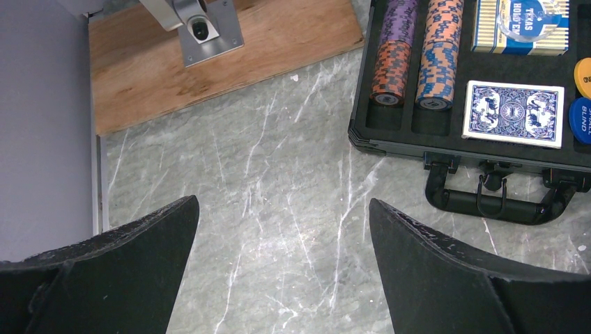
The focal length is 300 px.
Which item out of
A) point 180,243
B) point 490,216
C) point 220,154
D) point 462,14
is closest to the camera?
point 180,243

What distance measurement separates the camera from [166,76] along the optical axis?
1.553ft

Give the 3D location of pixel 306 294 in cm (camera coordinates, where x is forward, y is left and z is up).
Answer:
(37.1, -1.5, -15.6)

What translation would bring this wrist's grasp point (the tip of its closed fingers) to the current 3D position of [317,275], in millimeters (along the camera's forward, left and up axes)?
(224, -34, -115)

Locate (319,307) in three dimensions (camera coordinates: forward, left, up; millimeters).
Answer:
(364, -30, -168)

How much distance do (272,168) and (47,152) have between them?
13.53 inches

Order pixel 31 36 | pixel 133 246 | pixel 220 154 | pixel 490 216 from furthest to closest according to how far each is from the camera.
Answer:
pixel 31 36, pixel 220 154, pixel 490 216, pixel 133 246

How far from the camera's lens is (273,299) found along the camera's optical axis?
1.238 feet

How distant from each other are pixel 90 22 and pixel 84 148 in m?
0.23

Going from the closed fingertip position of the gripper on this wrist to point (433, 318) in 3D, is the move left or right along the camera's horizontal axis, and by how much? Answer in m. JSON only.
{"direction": "right", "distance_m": 0.044}

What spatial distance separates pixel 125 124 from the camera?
18.58 inches

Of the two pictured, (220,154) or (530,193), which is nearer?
(530,193)

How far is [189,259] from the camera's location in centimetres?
41.2

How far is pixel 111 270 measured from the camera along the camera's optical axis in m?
0.08

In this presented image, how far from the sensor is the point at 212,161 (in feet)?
1.44

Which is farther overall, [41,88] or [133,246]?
[41,88]

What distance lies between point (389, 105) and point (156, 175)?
34.6 cm

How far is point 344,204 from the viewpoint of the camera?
38.6 centimetres

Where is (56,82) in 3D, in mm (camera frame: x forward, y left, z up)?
(492, 395, 143)

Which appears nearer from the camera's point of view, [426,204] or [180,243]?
[180,243]

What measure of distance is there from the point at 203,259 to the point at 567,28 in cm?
50.6

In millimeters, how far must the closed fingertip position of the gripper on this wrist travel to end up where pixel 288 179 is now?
260

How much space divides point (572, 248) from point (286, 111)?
1.226 ft

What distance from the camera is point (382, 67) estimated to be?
0.35 m

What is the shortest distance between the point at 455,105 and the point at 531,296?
13.03 inches

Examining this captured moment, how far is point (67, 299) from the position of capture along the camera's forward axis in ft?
0.21

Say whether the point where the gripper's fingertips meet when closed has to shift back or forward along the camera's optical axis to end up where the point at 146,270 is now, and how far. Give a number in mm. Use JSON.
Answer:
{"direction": "back", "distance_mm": 50}
